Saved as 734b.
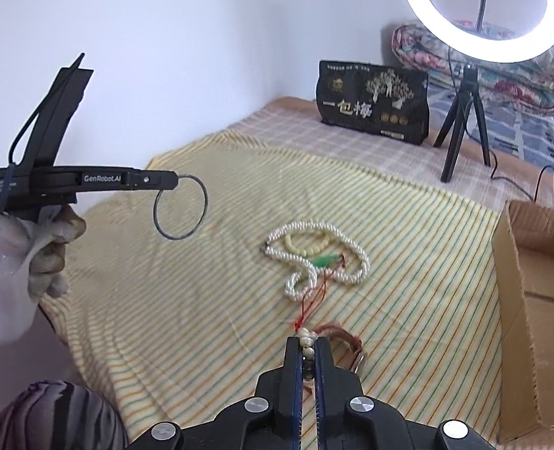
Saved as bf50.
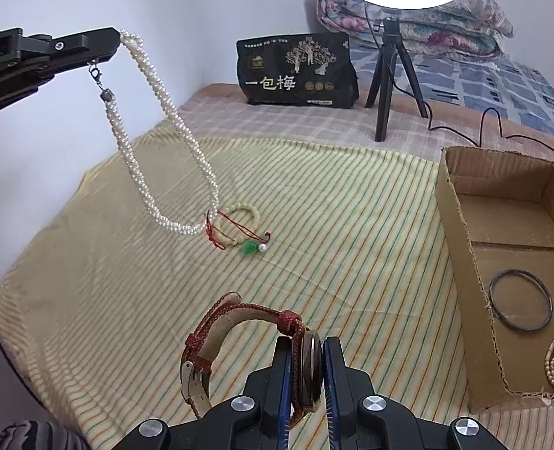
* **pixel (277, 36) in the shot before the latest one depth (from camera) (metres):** 0.68
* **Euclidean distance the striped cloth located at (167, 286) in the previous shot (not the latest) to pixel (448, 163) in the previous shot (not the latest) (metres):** 0.44
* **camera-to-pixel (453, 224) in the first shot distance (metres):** 0.33
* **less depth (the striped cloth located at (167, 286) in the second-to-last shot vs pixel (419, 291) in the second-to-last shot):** pixel (419, 291) in the second-to-last shot
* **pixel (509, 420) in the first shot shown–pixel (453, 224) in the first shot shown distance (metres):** 0.25
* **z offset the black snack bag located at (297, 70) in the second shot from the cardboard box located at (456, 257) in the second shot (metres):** 0.29
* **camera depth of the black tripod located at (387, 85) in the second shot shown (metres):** 0.40
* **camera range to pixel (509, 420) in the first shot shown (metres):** 0.13
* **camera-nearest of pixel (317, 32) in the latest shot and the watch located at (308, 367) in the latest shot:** watch located at (308, 367) in the latest shot
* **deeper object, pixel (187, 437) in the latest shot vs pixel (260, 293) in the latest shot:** pixel (260, 293) in the latest shot
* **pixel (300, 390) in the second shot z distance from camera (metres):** 0.09
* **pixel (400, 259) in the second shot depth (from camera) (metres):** 0.26
